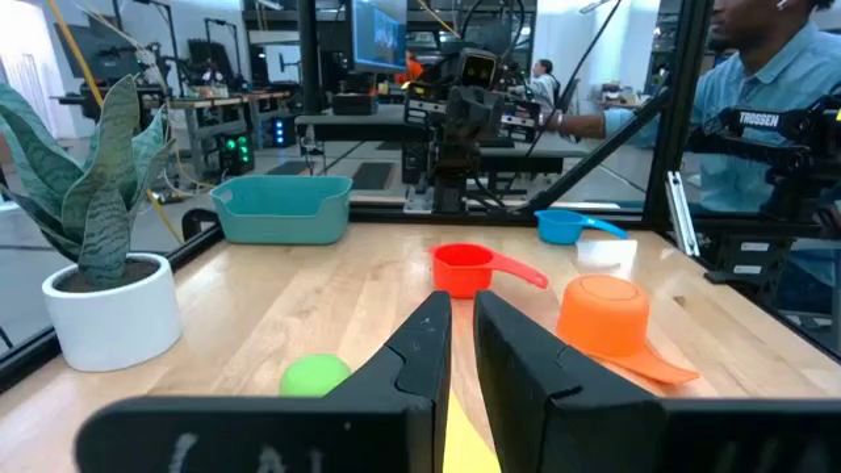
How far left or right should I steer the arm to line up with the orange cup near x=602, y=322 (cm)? Right by 14.5 cm.
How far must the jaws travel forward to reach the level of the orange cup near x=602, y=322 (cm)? 22.8 cm.
